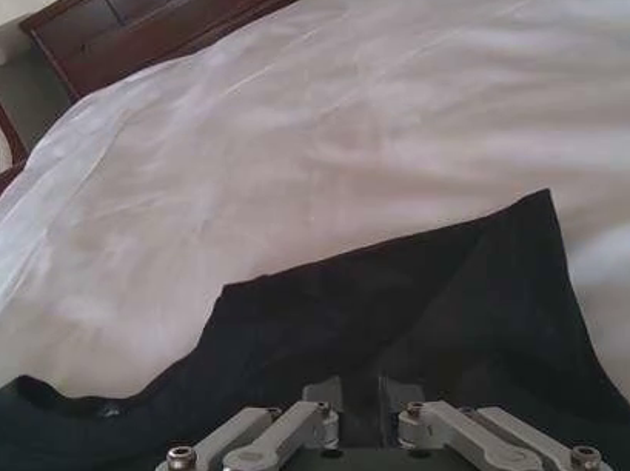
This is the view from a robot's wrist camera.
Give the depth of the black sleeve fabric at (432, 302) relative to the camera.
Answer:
Roughly 12.1 inches from the viewpoint.
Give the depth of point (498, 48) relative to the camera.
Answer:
Roughly 20.8 inches from the viewpoint.
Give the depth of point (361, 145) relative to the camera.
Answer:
Roughly 19.9 inches from the viewpoint.
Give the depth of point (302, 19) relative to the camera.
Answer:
Roughly 43.2 inches from the viewpoint.
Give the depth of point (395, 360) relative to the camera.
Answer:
Roughly 11.4 inches from the viewpoint.
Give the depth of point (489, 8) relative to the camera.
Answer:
Roughly 24.1 inches from the viewpoint.
